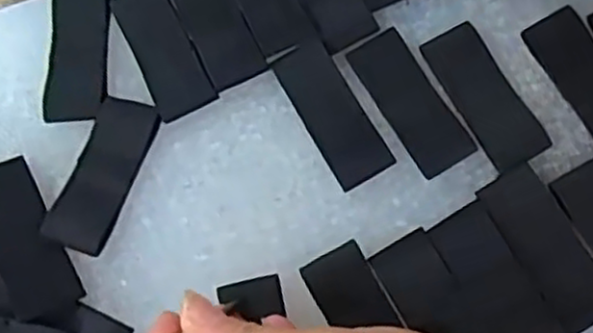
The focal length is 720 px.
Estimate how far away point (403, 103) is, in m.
0.30
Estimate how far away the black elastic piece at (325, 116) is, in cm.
30.4
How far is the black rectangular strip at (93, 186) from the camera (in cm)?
30.1
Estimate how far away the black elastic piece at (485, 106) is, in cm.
30.3
